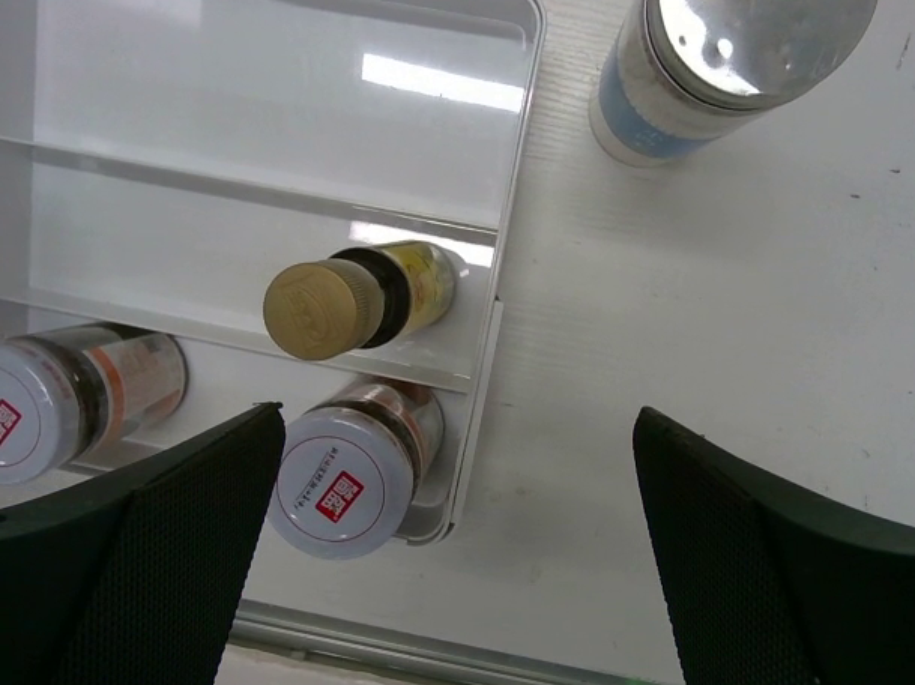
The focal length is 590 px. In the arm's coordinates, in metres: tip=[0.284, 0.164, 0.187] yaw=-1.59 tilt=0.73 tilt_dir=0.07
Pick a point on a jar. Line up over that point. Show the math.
Jar: pixel (81, 388)
Going straight down, the gripper lands at: (492, 340)
Offset right in the picture ≈ -0.176 m
Offset up in the picture ≈ -0.017 m
Picture right, in the arm's axes = (cos(yaw), sin(yaw)) = (cos(-1.59), sin(-1.59)) = (-0.019, -1.000)
Picture up, in the arm's axes = (-sin(yaw), cos(yaw)) = (1.000, -0.019)
Move = offset right × picture right + offset up × picture up = -0.176 × (-0.019, -1.000) + (-0.017) × (1.000, -0.019) = (-0.014, 0.176) m
Target = tip + move = (0.284, 0.164) + (-0.014, 0.176) = (0.270, 0.340) m
Length of the move = √((-0.014)² + 0.176²) = 0.177 m
Lined up before the move (within 0.02 m)? 0.177 ≥ 0.02, so no
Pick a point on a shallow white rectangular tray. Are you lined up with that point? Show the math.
Shallow white rectangular tray: pixel (208, 137)
Going straight down, the gripper lands at: (492, 340)
Offset right in the picture ≈ -0.154 m
Offset up in the picture ≈ 0.101 m
Picture right, in the arm's axes = (cos(yaw), sin(yaw)) = (cos(-1.59), sin(-1.59)) = (-0.019, -1.000)
Picture up, in the arm's axes = (-sin(yaw), cos(yaw)) = (1.000, -0.019)
Move = offset right × picture right + offset up × picture up = -0.154 × (-0.019, -1.000) + 0.101 × (1.000, -0.019) = (0.104, 0.152) m
Target = tip + move = (0.284, 0.164) + (0.104, 0.152) = (0.388, 0.316) m
Length of the move = √(0.104² + 0.152²) = 0.184 m
Lined up (within 0.02 m)? 0.184 ≥ 0.02, so no
